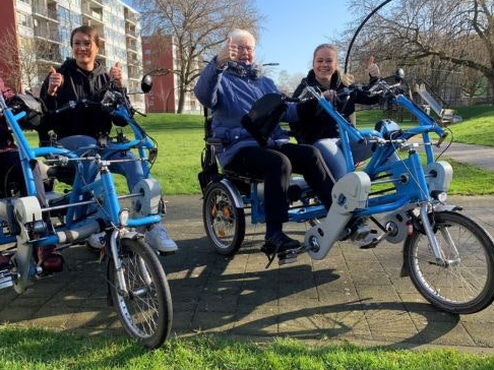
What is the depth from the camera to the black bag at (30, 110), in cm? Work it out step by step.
Edges: (28, 92), (28, 129)
Real span parallel to the image plane ≈ 25.4 cm
Span in pixels = 129 - 92 = 37 px
Focal length ≈ 480 px
Distance = focal length · real span / span in pixels = 480 · 25.4 / 37 = 329.5 cm
